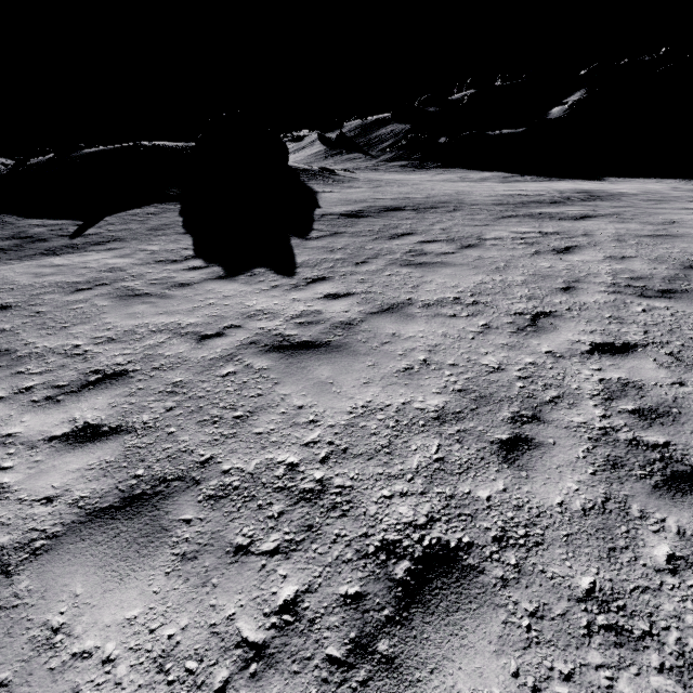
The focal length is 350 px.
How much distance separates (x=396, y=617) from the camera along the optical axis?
196cm

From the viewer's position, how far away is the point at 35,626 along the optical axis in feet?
6.50

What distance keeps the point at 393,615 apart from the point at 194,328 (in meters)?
4.63

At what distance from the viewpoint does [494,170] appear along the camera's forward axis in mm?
43031

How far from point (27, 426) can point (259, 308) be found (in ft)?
11.0

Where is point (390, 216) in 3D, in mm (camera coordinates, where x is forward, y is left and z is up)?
(12453, -1576, 4689)

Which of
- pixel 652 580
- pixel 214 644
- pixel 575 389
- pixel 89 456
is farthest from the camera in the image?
pixel 575 389

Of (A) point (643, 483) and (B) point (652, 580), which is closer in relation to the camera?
(B) point (652, 580)

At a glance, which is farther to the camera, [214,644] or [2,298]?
[2,298]

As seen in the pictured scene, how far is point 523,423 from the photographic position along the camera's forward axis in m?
3.19

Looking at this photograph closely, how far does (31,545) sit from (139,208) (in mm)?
16238

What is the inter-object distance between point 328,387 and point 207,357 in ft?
5.80

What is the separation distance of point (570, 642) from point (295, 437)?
2280 millimetres

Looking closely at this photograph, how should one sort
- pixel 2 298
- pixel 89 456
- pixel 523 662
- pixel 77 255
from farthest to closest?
pixel 77 255 → pixel 2 298 → pixel 89 456 → pixel 523 662

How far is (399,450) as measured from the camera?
3006 millimetres

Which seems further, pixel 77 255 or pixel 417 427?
pixel 77 255

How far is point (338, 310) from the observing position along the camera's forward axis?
5707 millimetres

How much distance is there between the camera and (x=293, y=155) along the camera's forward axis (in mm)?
77688

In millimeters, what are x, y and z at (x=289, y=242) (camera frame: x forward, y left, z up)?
(10055, 1650, 3032)

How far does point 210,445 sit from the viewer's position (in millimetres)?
3195

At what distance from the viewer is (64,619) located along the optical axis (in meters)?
2.01

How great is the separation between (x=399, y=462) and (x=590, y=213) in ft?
40.8

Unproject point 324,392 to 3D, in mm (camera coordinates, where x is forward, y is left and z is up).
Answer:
(3801, 243, -505)
